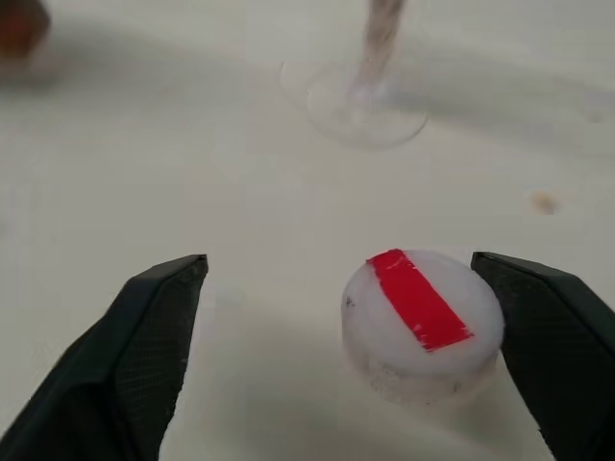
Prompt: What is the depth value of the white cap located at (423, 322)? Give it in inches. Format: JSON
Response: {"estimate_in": 3.0}

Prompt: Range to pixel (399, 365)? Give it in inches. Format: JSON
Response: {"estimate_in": 2.9}

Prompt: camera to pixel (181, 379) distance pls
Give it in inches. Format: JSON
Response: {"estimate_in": 3.2}

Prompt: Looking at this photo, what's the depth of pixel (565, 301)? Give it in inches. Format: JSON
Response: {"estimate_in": 2.7}

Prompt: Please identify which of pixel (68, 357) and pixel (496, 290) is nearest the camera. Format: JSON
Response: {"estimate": "pixel (68, 357)"}

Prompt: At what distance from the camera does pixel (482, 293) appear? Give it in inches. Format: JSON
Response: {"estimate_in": 3.2}

